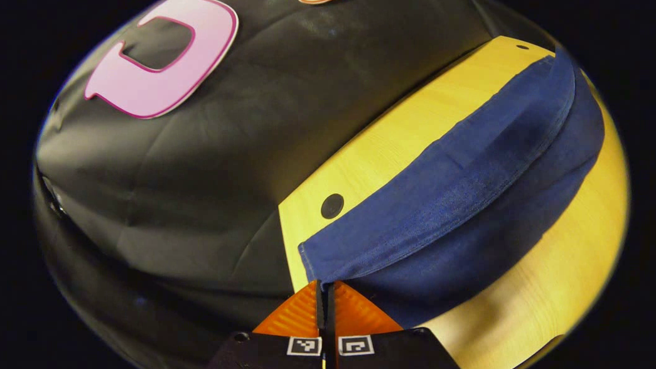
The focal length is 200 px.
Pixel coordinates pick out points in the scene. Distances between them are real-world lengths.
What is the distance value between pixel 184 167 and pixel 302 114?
25.9cm

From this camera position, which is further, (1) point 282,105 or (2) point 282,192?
(2) point 282,192

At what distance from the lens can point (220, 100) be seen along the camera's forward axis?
278mm

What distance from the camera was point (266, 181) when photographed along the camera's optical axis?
16.97 inches

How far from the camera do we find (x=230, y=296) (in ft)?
1.470

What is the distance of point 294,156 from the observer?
1.378 feet

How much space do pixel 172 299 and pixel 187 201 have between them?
0.966 ft

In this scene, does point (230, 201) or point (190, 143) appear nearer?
point (190, 143)

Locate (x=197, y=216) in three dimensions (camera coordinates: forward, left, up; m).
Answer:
(0.401, 0.311, -0.081)

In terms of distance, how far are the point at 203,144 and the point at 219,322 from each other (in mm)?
497

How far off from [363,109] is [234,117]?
26.0 centimetres

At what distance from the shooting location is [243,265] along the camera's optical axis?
0.490m

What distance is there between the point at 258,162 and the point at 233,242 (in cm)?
26.4

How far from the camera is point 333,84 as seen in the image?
33.8 cm

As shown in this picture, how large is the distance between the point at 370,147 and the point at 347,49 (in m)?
0.227

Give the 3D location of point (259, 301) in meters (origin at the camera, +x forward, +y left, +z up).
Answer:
(0.487, 0.210, -0.399)

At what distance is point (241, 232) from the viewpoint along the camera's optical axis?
0.478 metres

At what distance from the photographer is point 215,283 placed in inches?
17.20

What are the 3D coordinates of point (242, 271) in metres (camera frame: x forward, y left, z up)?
(0.488, 0.246, -0.278)

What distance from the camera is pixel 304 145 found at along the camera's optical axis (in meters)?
0.412

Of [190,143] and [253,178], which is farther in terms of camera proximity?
[253,178]
